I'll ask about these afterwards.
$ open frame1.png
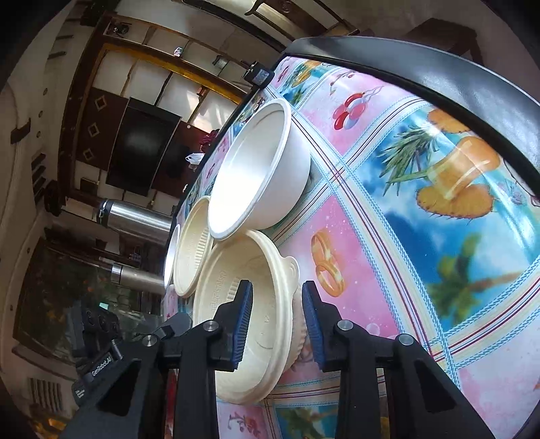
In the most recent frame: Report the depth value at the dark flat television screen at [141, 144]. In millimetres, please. about 1903mm
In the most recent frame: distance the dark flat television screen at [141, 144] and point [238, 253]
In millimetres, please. about 2517mm
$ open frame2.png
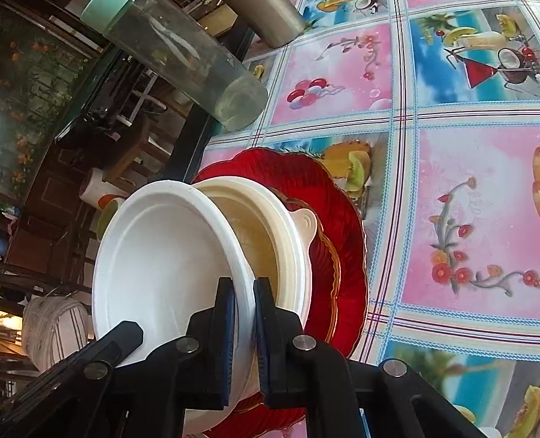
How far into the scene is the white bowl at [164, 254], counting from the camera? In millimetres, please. about 173mm
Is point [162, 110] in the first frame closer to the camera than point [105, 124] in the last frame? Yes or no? no
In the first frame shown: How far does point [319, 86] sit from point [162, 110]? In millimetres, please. about 2239mm
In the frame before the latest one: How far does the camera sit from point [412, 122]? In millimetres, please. about 105mm
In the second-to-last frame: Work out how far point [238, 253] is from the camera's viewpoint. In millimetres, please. about 187mm
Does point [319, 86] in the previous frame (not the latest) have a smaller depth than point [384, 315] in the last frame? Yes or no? no
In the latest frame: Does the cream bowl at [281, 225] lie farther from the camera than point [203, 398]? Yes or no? yes
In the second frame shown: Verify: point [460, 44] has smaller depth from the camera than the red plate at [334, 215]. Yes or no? no
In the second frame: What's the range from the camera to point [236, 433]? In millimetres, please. about 137mm
